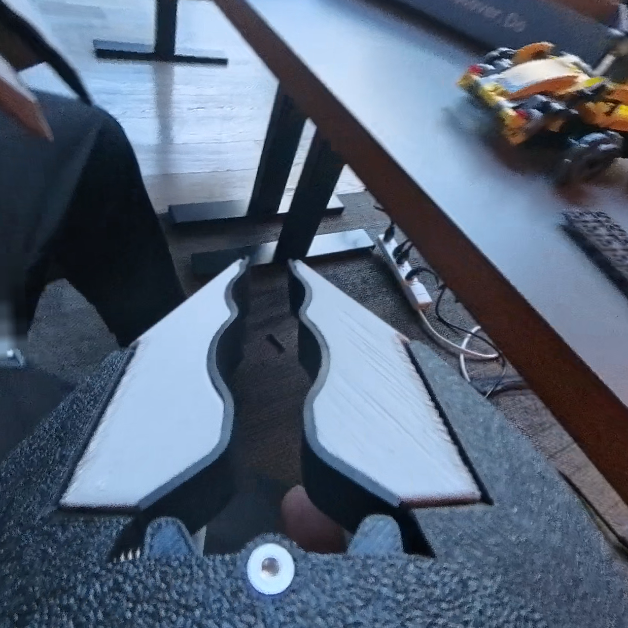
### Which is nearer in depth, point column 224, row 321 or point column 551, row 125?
Point column 224, row 321

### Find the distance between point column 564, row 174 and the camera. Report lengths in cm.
~30.2 centimeters

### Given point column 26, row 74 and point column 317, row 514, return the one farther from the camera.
Point column 26, row 74

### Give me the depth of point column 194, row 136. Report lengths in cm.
~140.6 centimeters

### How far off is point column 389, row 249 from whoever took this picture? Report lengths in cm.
~125.8 centimeters

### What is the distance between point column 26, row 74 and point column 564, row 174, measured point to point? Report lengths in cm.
~171.5 centimeters

